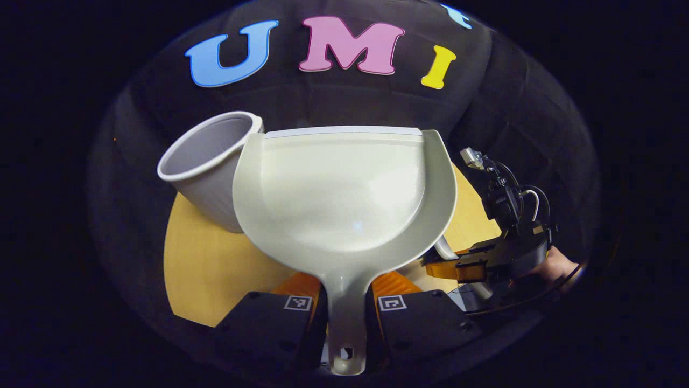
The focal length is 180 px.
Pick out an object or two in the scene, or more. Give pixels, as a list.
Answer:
- round wooden desktop (210, 269)
- grey garbage bin (207, 167)
- pale dustpan (344, 188)

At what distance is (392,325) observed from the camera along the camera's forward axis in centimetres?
5.3
